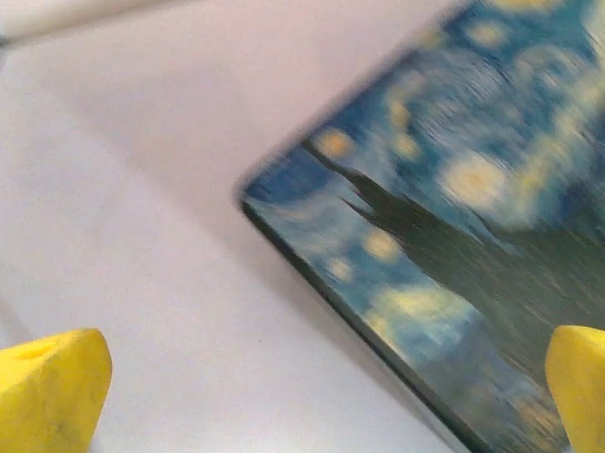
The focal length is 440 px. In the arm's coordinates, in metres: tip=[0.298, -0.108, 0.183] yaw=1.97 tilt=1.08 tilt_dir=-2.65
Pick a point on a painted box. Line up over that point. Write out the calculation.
Painted box: at (496, 201)
Spot straight below the gripper: (381, 438)
Offset right in the picture ≈ 0.064 m
Offset up in the picture ≈ 0.083 m
Picture right, in the arm's axes = (cos(yaw), sin(yaw)) = (cos(1.97), sin(1.97)) = (-0.389, 0.921)
Picture up, in the arm's axes = (-sin(yaw), cos(yaw)) = (-0.921, -0.389)
Move = offset right · picture right + offset up · picture up = 0.064 · (-0.389, 0.921) + 0.083 · (-0.921, -0.389) = (-0.101, 0.027) m
New position = tip + move = (0.298, -0.108) + (-0.101, 0.027) = (0.197, -0.081) m
Distance to move = √((-0.101)² + 0.027²) = 0.105 m
Already lined up (within 0.02 m)? 0.105 ≥ 0.02, so no
